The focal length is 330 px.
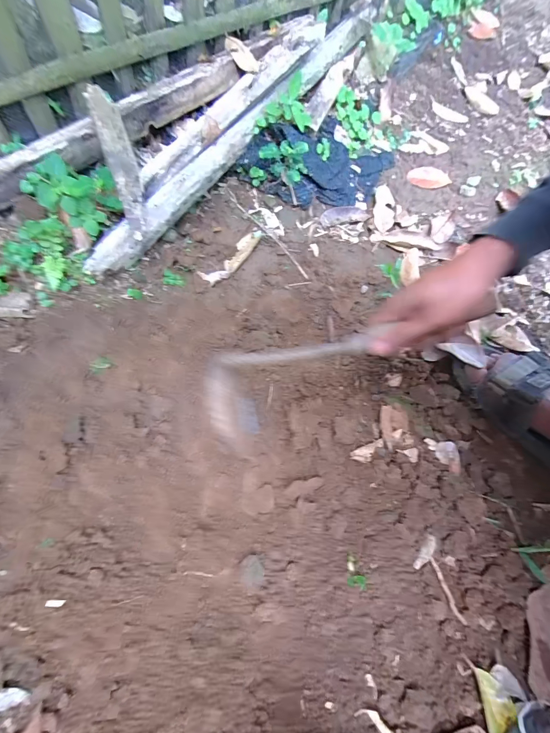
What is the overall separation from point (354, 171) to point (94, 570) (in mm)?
835

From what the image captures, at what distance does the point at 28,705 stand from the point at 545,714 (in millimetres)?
548

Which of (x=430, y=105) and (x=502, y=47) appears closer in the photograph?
(x=430, y=105)

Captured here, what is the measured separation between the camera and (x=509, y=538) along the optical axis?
1.495 ft

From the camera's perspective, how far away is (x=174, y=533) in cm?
43.1

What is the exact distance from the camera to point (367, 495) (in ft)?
1.482

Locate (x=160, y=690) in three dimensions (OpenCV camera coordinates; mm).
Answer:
(-131, 367, 384)

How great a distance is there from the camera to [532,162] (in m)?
0.778

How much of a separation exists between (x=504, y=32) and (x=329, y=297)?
1105mm

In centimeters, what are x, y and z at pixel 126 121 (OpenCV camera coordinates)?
(-23.5, -38.7, 51.2)

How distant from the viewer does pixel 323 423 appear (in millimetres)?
494

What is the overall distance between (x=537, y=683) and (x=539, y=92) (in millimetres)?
1303

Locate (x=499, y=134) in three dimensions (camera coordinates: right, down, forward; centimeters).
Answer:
(55.0, -57.2, 82.3)

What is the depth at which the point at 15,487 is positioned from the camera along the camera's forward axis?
439mm

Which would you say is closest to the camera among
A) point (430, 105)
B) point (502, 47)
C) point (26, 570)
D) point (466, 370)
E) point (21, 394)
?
point (26, 570)

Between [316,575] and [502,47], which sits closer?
[316,575]

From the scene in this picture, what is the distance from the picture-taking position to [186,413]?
507 mm

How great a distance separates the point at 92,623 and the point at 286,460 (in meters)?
0.300

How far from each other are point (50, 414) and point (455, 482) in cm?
57.0

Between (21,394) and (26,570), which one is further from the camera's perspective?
(21,394)

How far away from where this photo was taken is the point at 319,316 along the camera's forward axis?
596 millimetres

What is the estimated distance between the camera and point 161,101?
0.538 meters

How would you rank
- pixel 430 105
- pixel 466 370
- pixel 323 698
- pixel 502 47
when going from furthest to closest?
pixel 502 47, pixel 430 105, pixel 466 370, pixel 323 698
